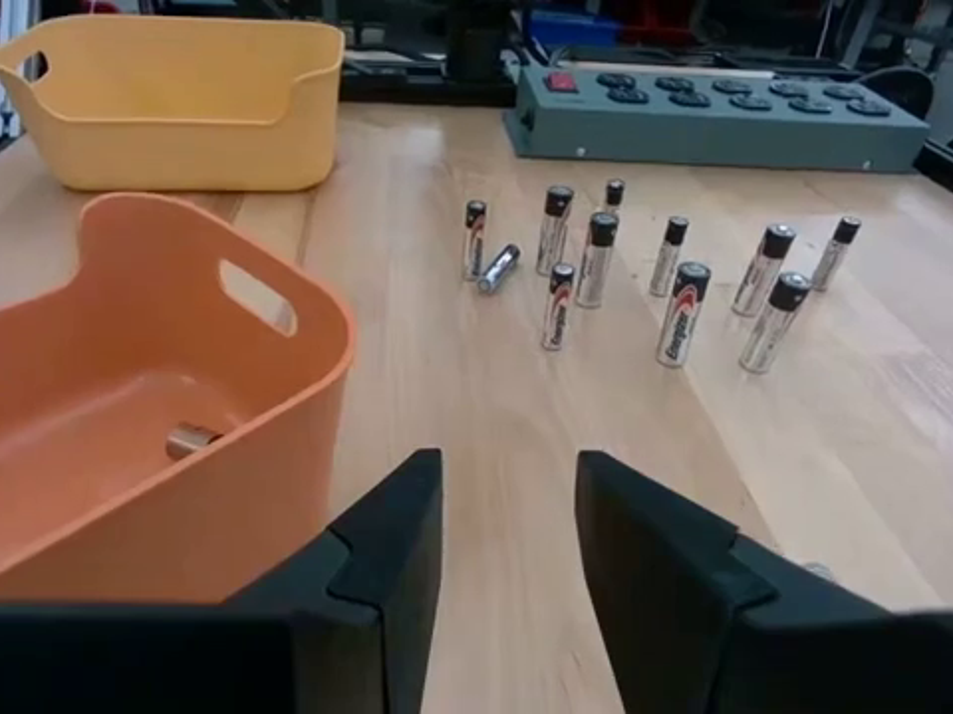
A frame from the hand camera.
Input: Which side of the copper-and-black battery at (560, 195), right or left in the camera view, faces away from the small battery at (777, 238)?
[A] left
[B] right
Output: [A] left
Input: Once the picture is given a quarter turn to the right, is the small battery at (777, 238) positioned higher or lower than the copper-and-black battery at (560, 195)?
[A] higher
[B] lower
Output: [B] lower
